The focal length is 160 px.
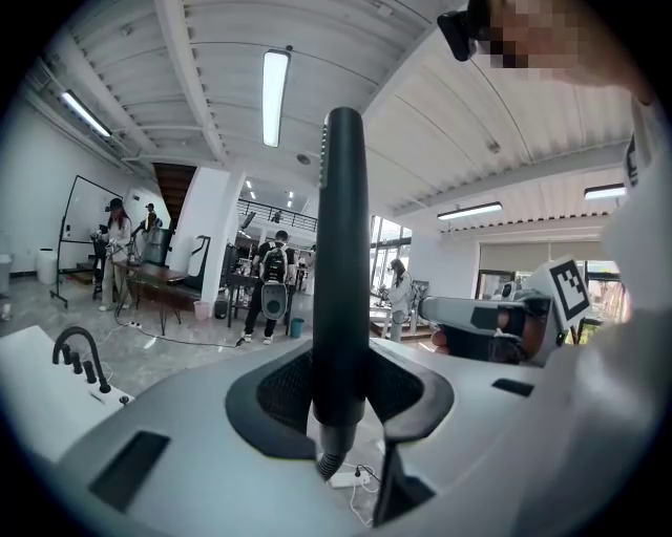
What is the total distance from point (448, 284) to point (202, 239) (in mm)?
5856

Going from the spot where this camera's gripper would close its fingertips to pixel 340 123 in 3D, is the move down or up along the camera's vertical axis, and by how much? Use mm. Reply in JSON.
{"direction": "up", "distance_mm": 141}

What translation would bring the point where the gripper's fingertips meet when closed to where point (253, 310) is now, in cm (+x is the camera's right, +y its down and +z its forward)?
(-111.5, 58.8, 182.2)

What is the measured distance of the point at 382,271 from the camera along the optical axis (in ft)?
18.100

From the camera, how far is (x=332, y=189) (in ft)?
0.249

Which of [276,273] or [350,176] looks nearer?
[350,176]

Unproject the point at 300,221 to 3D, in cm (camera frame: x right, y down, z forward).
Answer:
(-121.8, -142.5, 526.3)

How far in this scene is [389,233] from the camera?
5512 millimetres

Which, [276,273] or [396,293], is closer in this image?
[276,273]

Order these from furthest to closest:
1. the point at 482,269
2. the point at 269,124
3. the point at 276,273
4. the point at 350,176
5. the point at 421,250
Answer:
the point at 421,250
the point at 482,269
the point at 276,273
the point at 269,124
the point at 350,176

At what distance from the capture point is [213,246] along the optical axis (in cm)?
217.9

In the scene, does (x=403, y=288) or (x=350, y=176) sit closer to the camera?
(x=350, y=176)

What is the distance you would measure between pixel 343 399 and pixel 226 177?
3757 millimetres

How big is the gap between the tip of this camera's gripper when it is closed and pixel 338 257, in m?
0.067

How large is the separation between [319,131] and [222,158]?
179.9 cm

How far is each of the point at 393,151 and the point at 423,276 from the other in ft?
12.776

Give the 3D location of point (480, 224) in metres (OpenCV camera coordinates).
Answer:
(3.442, -0.917, 2.965)

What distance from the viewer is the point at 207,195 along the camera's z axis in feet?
7.946

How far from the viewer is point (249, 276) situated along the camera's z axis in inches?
84.04

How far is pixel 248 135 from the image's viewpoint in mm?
1763

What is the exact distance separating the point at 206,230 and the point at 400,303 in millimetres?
3788

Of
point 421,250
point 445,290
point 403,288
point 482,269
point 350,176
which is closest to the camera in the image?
point 350,176

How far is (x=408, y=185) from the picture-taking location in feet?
7.917

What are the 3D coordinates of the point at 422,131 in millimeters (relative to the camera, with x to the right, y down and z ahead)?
(944, -1447, 1308)

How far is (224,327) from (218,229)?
156.2 centimetres

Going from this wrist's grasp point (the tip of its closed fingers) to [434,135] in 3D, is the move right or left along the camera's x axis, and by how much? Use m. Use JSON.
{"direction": "right", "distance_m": 1.075}

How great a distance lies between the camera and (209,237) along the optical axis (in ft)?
8.258
